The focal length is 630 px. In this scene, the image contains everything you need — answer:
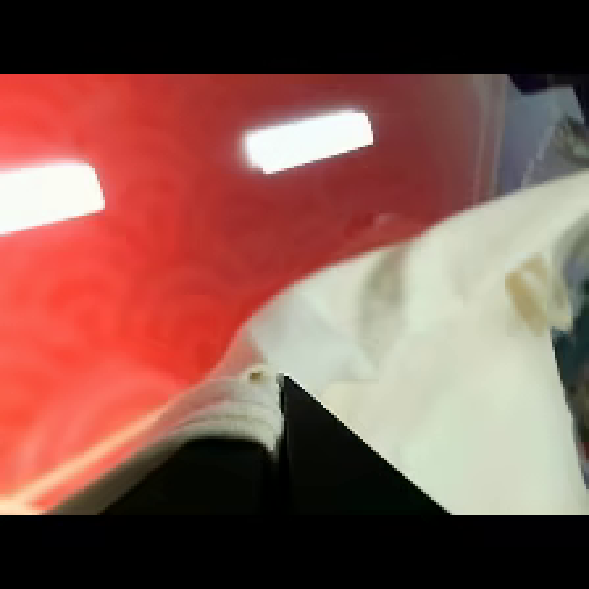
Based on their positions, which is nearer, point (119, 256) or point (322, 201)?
point (119, 256)

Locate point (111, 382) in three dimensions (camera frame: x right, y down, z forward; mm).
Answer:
(-72, 35, 279)

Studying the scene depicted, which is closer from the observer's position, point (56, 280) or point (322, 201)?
point (56, 280)

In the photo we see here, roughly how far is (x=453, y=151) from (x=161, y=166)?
30.7cm

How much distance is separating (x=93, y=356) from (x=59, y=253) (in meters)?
0.047

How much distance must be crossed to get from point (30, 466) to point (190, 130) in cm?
18.1

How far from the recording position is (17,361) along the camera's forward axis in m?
0.251

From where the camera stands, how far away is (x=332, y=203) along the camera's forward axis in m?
0.407

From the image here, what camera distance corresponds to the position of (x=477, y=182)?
55.5 centimetres

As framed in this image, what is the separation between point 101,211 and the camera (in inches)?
11.24

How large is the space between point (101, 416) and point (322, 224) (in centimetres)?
19.0

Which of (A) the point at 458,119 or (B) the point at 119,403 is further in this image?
(A) the point at 458,119

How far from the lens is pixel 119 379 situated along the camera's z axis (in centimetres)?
28.1

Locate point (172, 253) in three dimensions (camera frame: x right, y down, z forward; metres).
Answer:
(-0.051, -0.025, 0.312)

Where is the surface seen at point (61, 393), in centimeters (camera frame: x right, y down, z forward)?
(-8.8, 3.7, 26.2)

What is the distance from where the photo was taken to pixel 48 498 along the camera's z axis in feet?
0.842

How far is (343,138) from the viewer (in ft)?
1.384

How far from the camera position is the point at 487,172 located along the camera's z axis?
1.874 feet

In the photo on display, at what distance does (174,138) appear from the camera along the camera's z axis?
31.9 cm

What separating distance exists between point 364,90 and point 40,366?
0.989ft

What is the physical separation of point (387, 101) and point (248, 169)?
0.164m
